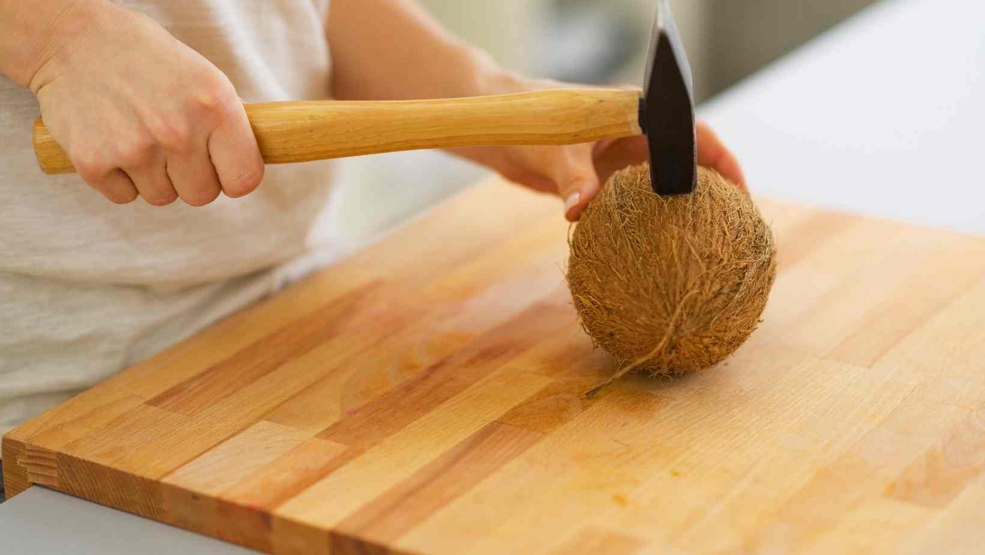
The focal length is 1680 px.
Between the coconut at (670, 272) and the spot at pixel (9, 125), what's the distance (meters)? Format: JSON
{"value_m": 0.346}
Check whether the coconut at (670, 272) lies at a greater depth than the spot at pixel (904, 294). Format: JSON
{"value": false}
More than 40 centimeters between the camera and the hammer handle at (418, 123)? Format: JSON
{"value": true}
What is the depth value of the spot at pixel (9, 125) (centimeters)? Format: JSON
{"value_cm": 86.1}
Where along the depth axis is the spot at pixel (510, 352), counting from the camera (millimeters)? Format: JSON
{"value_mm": 896}
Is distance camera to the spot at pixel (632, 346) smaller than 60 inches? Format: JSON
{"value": true}
